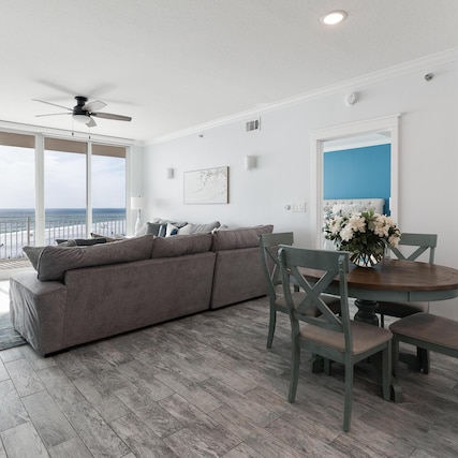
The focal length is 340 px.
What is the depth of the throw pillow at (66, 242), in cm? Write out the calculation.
Opposite edges: (55, 242), (76, 242)
True size ≈ 22.0 cm
Apparent size = 76 − 55 = 21 px
Distance = focal length × true size ÷ apparent size = 340 × 22.0 ÷ 21 = 356.2 cm
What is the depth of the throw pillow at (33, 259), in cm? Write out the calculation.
Opposite edges: (35, 246), (35, 269)
True size ≈ 20.0 cm
Apparent size = 269 − 246 = 23 px
Distance = focal length × true size ÷ apparent size = 340 × 20.0 ÷ 23 = 295.7 cm
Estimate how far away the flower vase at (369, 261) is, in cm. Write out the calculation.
Opposite edges: (351, 260), (382, 260)
True size ≈ 22.8 cm
Apparent size = 382 − 351 = 31 px
Distance = focal length × true size ÷ apparent size = 340 × 22.8 ÷ 31 = 250.1 cm
